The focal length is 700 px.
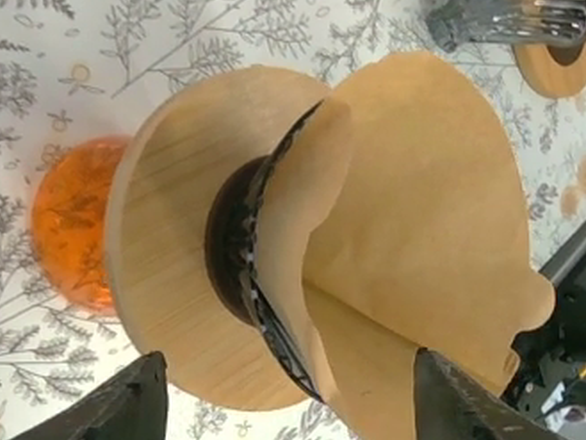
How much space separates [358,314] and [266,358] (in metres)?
0.038

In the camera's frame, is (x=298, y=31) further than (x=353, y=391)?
Yes

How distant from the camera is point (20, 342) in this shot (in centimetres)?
32.8

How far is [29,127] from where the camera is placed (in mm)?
330

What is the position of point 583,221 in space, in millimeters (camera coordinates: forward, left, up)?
(640, -267, -2)

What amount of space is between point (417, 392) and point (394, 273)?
0.288ft

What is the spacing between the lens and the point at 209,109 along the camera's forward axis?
0.743 ft

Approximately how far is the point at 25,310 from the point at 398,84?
0.734 feet

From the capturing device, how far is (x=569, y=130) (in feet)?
2.033

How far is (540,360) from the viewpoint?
1.908 ft

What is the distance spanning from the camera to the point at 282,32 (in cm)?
42.1

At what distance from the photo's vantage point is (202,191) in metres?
0.225

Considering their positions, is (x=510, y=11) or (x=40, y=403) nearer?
(x=40, y=403)

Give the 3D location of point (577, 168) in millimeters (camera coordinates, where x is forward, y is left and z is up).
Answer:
(631, -257, 46)

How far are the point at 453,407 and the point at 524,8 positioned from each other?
17.27 inches

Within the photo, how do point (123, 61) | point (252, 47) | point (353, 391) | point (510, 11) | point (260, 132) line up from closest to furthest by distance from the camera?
point (353, 391)
point (260, 132)
point (123, 61)
point (252, 47)
point (510, 11)

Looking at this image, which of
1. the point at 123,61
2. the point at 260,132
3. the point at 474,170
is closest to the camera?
the point at 474,170

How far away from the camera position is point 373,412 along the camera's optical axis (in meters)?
0.186

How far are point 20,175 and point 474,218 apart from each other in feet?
0.707

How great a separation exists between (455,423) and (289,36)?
348 millimetres

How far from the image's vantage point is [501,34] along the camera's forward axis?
498 mm

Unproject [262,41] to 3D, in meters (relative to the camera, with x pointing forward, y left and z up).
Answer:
(0.412, 0.017, 0.102)
